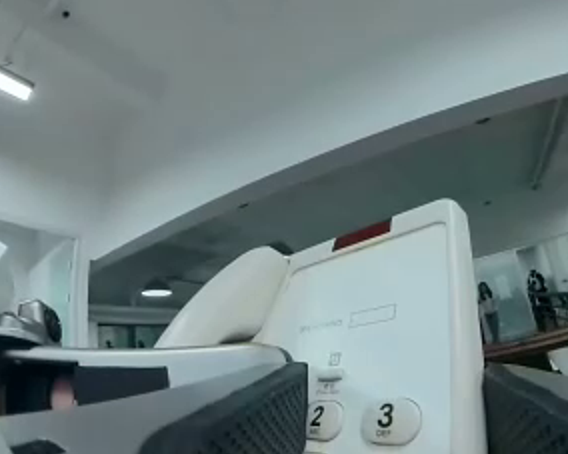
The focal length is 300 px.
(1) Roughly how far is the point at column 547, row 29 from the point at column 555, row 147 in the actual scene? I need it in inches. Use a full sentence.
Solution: The straight-line distance between the point at column 547, row 29 and the point at column 555, row 147 is 139.8 in.
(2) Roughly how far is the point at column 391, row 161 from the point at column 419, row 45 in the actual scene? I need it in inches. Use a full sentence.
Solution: The straight-line distance between the point at column 391, row 161 and the point at column 419, row 45 is 108.1 in.
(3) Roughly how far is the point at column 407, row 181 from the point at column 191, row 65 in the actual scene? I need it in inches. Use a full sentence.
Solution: The straight-line distance between the point at column 407, row 181 and the point at column 191, row 65 is 138.1 in.
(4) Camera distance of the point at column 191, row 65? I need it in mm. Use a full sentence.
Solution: In camera coordinates, the point at column 191, row 65 has a depth of 2883 mm.
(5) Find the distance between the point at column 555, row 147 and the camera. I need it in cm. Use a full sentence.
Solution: From the lens, the point at column 555, row 147 is about 326.7 cm away.
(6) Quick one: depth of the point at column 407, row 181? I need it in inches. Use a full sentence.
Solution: The point at column 407, row 181 has a depth from the camera of 181.9 in.
